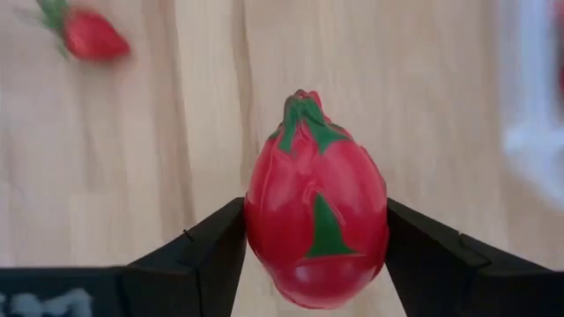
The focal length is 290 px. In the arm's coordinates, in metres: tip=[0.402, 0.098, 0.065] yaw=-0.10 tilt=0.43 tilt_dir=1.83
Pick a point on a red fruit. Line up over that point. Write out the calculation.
Red fruit: at (315, 198)
Where the gripper would land: (310, 209)
Offset right in the image ≈ 0.003 m
Offset up in the image ≈ 0.007 m
Image right, in the arm's axes = (cos(yaw), sin(yaw)) = (cos(-0.10), sin(-0.10)) = (0.995, -0.100)
Image up, in the arm's axes = (-sin(yaw), cos(yaw)) = (0.100, 0.995)
Move = offset right * image right + offset up * image up = 0.003 * (0.995, -0.100) + 0.007 * (0.100, 0.995) = (0.004, 0.007) m
Target = tip + move = (0.402, 0.098) + (0.004, 0.007) = (0.406, 0.105) m
Distance to move = sqrt(0.004^2 + 0.007^2) = 0.008 m
Lined up before the move (within 0.02 m)? 0.008 < 0.02, so yes
